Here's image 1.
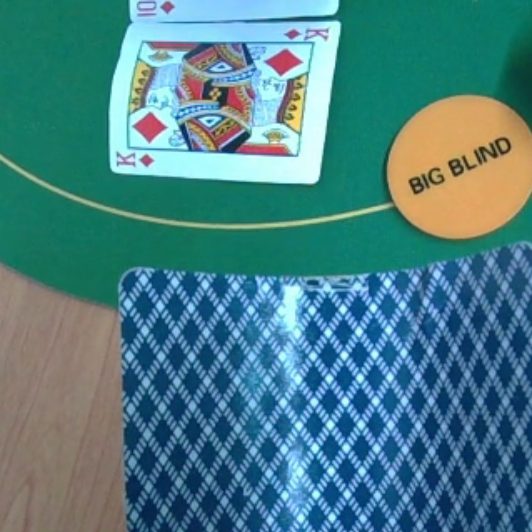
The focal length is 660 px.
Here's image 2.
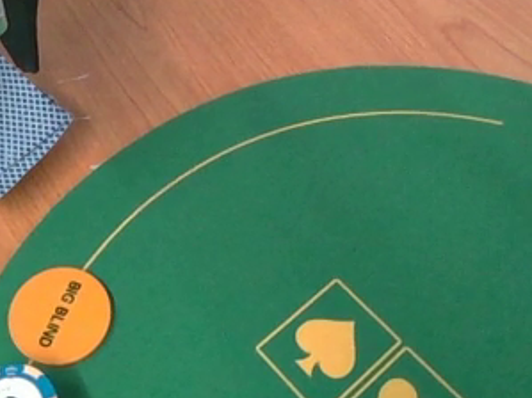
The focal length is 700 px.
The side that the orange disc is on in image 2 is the left.
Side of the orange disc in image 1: right.
